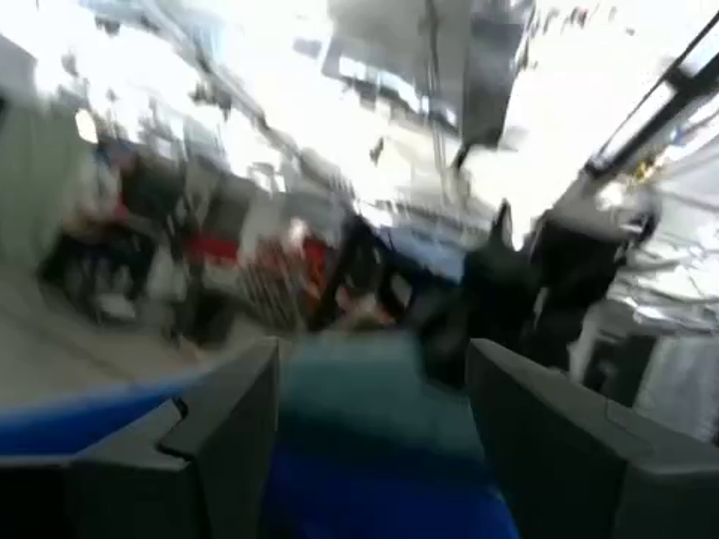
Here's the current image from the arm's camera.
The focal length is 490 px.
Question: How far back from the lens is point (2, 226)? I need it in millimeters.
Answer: Roughly 4561 millimeters

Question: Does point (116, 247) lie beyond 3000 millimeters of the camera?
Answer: Yes

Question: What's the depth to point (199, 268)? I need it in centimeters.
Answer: Roughly 507.7 centimeters

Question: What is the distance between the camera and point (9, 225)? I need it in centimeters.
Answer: Roughly 456.7 centimeters

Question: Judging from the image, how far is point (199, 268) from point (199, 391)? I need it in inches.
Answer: Roughly 207.8 inches

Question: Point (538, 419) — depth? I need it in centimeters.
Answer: Roughly 7.8 centimeters

